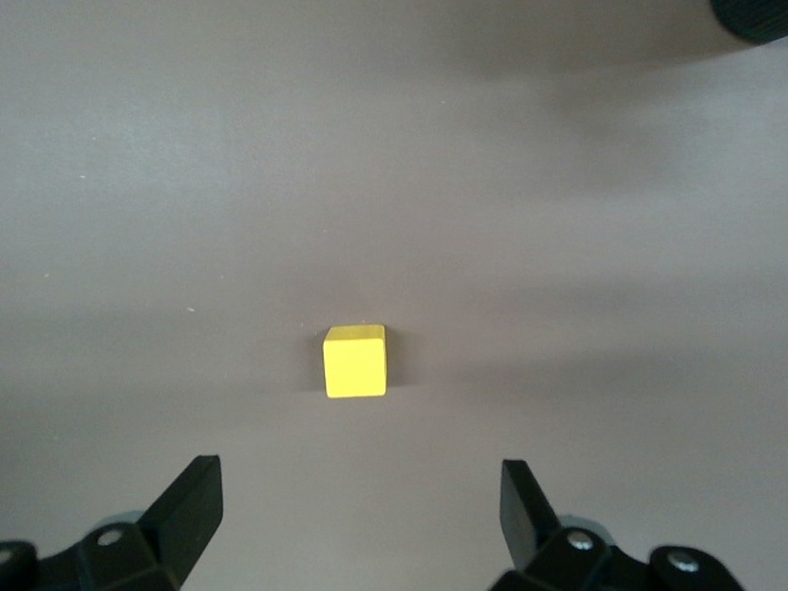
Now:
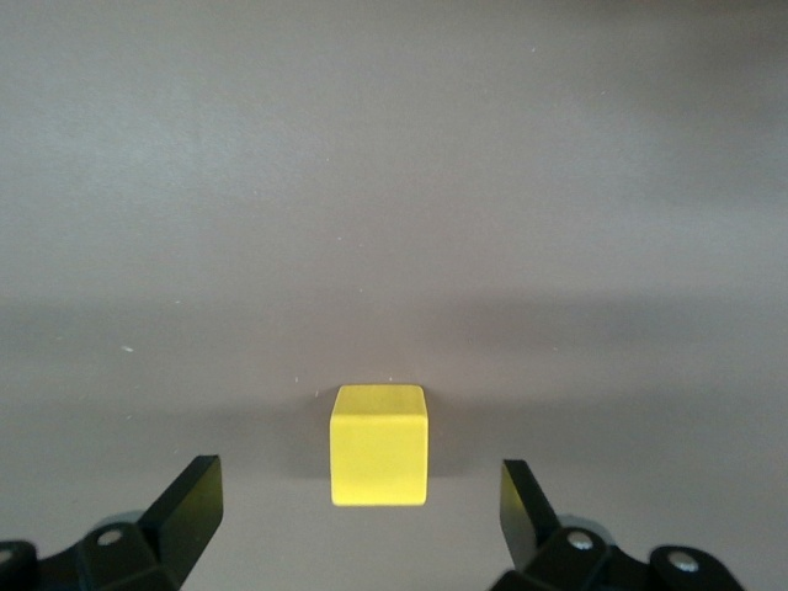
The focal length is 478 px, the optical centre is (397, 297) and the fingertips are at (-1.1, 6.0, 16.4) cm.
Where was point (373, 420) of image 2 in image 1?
[349, 342]
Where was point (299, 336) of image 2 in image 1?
[302, 296]
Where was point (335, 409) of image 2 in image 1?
[326, 339]
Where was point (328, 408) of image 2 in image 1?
[322, 340]
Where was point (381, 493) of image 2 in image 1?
[357, 388]
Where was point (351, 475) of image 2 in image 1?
[338, 378]
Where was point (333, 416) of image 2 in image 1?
[324, 342]
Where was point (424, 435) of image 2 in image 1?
[382, 350]
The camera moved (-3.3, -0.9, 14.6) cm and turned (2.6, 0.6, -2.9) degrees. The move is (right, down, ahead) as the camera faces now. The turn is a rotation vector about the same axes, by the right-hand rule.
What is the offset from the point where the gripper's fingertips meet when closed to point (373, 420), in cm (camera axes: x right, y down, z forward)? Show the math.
In image 1: (349, 342)
Lens distortion: small
With the camera's turn undone = (349, 342) rotated by (-2.6, -0.6, 2.9) degrees = (341, 361)
Shift in y = 361 - 420 = -59 px
Pixels from centre = 361 - 297 = 64 px
Depth = (focal length * move down - pixels from centre * move ahead) / shift = (478 * (-0.9) - 64 * 14.6) / (-59) = (-430.2 - 934.4) / (-59) = -1364.6 / (-59) = 23.1 cm
Right of the camera = (x - centre x) * depth / focal length = (373 - 397) * 23.1 / 478 = -1.2 cm
Down from the camera = (y - centre y) * depth / focal length = (420 - 297) * 23.1 / 478 = 5.9 cm
Offset = (right, down, depth) - fingertips = (-1.2, 5.9, 23.1) - (-1.1, 6.0, 16.4) = (-0.1, -0.1, 6.7) cm
Between the fingers? no
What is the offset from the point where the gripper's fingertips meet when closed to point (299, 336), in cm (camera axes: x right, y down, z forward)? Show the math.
In image 1: (302, 296)
Lens distortion: small
With the camera's turn undone = (302, 296) rotated by (-2.6, -0.6, 2.9) degrees = (296, 313)
Shift in y = 313 - 336 = -23 px
Pixels from centre = 313 - 297 = 16 px
Depth = (focal length * move down - pixels from centre * move ahead) / shift = (478 * (-0.9) - 16 * 14.6) / (-23) = (-430.2 - 233.6) / (-23) = -663.8 / (-23) = 28.9 cm
Right of the camera = (x - centre x) * depth / focal length = (299 - 397) * 28.9 / 478 = -5.9 cm
Down from the camera = (y - centre y) * depth / focal length = (336 - 297) * 28.9 / 478 = 2.4 cm
Offset = (right, down, depth) - fingertips = (-5.9, 2.4, 28.9) - (-1.1, 6.0, 16.4) = (-4.8, -3.6, 12.5) cm
Between the fingers? no
